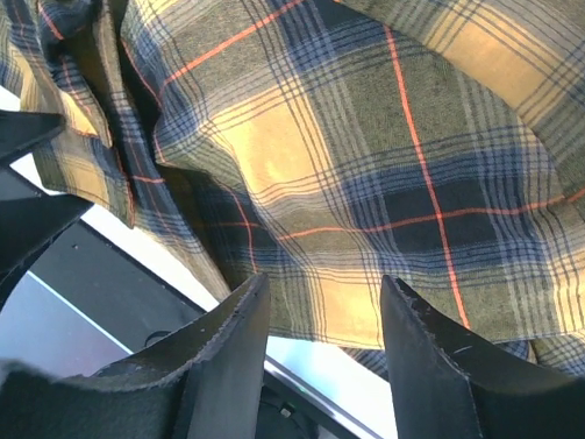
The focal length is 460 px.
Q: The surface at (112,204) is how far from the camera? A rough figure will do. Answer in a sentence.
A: It's 32 cm away.
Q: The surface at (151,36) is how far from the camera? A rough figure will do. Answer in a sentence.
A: It's 22 cm away.
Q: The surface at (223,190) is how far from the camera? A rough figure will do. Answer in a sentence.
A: It's 28 cm away.
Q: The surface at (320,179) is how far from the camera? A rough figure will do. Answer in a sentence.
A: It's 22 cm away.
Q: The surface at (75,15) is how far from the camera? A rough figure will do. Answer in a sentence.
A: It's 26 cm away.
